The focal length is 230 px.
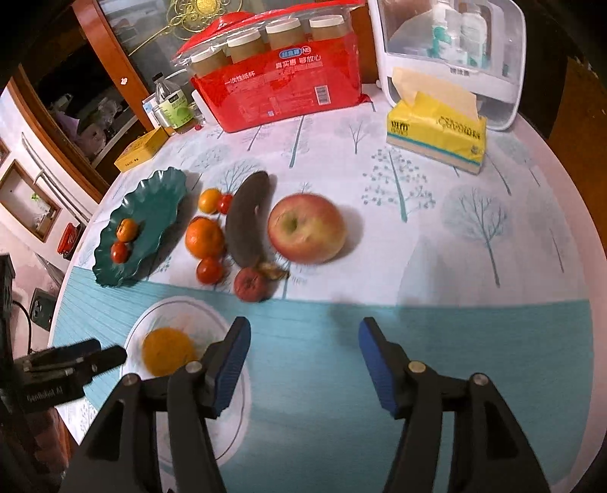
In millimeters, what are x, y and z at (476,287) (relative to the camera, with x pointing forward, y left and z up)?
(172, -160, -25)

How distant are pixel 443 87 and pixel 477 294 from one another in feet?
0.907

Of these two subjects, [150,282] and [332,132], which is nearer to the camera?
[150,282]

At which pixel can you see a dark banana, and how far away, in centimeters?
(247,224), 23.4 centimeters

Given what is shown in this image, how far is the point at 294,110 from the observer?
1.193 ft

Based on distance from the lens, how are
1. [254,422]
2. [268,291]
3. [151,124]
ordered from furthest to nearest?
[151,124]
[268,291]
[254,422]

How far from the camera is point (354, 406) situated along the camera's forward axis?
0.155 m

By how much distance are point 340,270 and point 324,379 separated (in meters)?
0.100

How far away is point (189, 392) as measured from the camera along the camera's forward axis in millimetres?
61

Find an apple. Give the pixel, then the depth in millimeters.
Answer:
[306, 228], 181 millimeters

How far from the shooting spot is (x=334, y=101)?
347 millimetres

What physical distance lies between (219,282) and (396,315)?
0.182m

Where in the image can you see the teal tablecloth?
(493, 360)

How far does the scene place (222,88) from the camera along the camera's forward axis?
301 mm

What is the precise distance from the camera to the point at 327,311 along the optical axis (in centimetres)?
19.9

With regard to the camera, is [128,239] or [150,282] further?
[128,239]

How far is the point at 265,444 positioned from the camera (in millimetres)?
152

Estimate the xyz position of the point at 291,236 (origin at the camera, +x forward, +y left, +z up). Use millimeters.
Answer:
(188, 11, 20)

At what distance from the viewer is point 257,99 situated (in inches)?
13.15

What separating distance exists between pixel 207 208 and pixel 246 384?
0.706 feet
